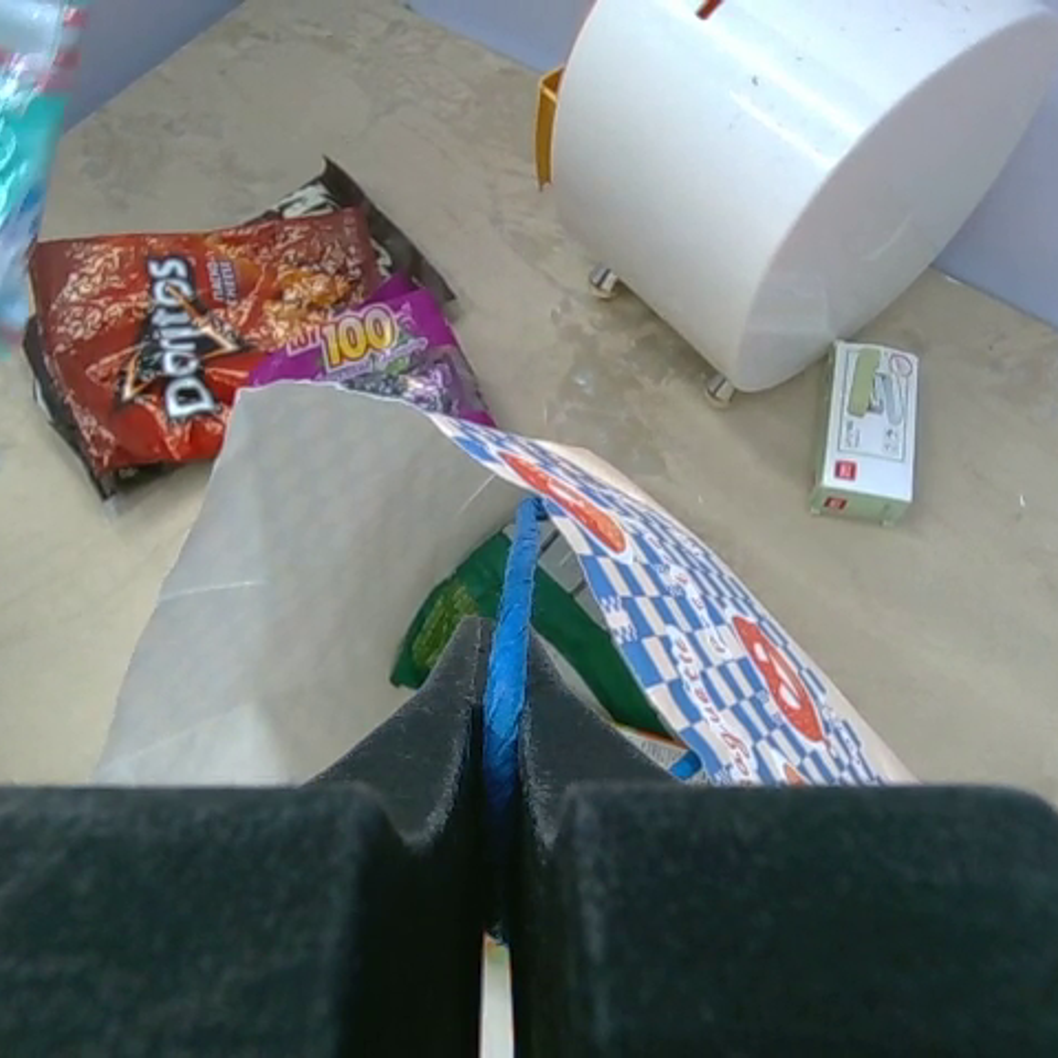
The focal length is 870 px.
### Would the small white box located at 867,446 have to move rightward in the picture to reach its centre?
no

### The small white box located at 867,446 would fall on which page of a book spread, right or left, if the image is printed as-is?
right

